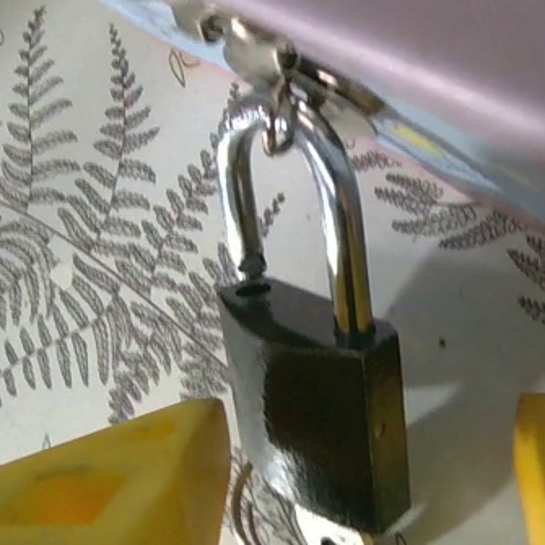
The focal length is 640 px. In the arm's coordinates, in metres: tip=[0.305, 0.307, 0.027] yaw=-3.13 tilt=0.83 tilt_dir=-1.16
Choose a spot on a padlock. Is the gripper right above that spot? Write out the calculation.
Padlock: at (319, 407)
Where the gripper would land: (372, 428)
Gap right in the picture: about -0.002 m
Gap up in the picture: about 0.004 m
Picture right, in the arm's axes = (cos(yaw), sin(yaw)) = (cos(-3.13), sin(-3.13)) = (-1.000, -0.012)
Picture up, in the arm's axes = (-sin(yaw), cos(yaw)) = (0.012, -1.000)
Move = gap right * picture right + gap up * picture up = -0.002 * (-1.000, -0.012) + 0.004 * (0.012, -1.000) = (0.002, -0.004) m
Target = tip + move = (0.305, 0.307) + (0.002, -0.004) = (0.307, 0.303) m
Length of the move = sqrt(0.002^2 + (-0.004)^2) = 0.004 m
Lined up (within 0.02 m)? 0.004 < 0.02, so yes
